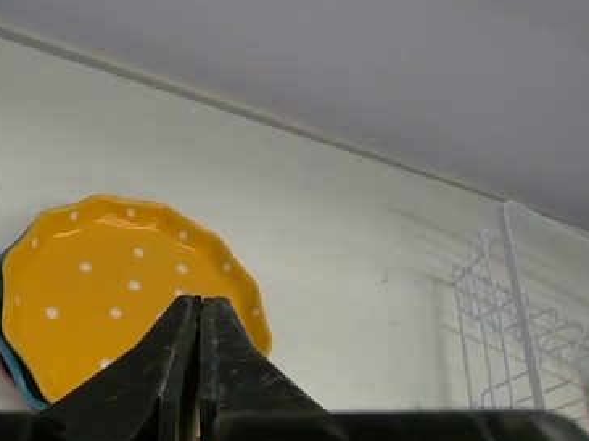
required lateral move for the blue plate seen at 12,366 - Left.
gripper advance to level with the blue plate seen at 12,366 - 9.8 centimetres.
